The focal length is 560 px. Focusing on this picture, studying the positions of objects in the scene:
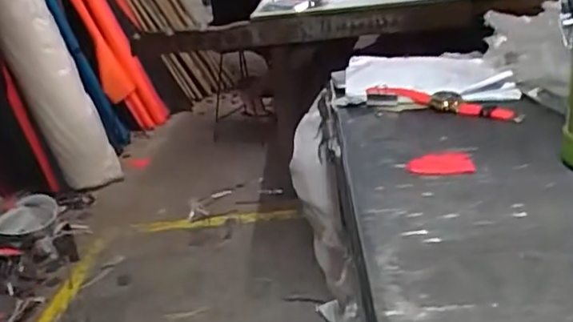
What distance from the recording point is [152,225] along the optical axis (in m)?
2.674

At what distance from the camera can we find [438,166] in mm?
688

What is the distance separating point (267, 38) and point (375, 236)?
187.9 cm

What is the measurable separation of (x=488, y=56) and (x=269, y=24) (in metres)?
1.362

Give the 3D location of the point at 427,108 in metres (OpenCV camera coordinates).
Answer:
(0.223, -0.083, 0.882)

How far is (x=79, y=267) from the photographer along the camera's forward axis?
2.358 meters

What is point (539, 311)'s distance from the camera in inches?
17.45

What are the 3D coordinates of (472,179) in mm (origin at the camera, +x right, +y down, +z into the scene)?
(220, 21, 661)

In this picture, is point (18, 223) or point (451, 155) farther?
point (18, 223)

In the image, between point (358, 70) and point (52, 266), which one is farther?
point (52, 266)

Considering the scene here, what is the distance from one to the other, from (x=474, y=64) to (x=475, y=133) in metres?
0.302

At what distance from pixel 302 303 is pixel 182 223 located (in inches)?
34.75

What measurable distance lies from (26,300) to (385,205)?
1920 mm

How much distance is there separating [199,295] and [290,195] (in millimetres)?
796

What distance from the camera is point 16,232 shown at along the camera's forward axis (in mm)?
2641

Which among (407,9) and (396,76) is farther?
(407,9)

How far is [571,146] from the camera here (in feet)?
2.156

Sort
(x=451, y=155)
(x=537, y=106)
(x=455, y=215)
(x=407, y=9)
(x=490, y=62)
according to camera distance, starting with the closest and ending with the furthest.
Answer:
(x=455, y=215), (x=451, y=155), (x=537, y=106), (x=490, y=62), (x=407, y=9)

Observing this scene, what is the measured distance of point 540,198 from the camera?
2.000 feet

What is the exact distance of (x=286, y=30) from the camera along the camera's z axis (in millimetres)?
2243

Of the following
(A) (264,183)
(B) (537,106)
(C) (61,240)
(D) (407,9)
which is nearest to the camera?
(B) (537,106)

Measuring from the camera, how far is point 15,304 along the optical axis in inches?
83.01

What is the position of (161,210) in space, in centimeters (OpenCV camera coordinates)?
(-61.5, 24.2, 274.7)
